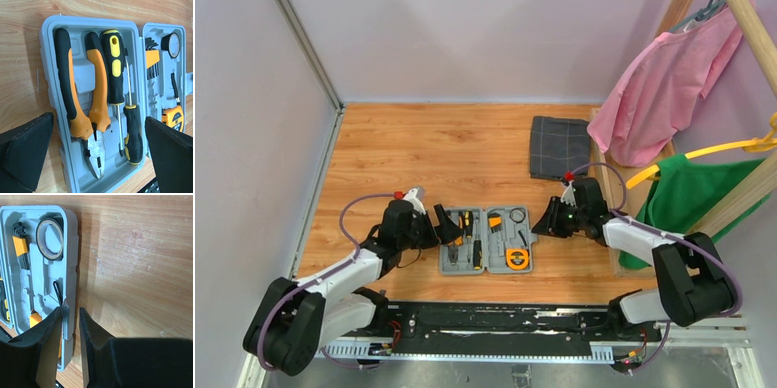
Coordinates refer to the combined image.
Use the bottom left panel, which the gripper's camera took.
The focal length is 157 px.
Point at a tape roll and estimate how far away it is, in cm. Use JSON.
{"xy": [49, 234], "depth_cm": 16.3}
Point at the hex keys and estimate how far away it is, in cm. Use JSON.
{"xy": [20, 245], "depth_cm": 19.9}
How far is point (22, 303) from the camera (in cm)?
25.6
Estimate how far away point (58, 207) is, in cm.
13.4
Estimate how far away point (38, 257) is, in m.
0.18
